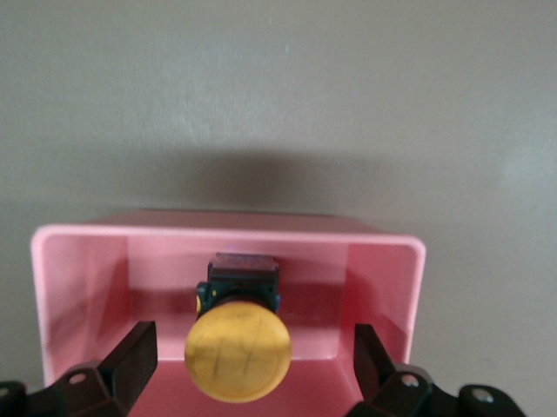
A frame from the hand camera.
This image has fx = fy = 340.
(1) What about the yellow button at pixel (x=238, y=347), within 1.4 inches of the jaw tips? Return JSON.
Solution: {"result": false}
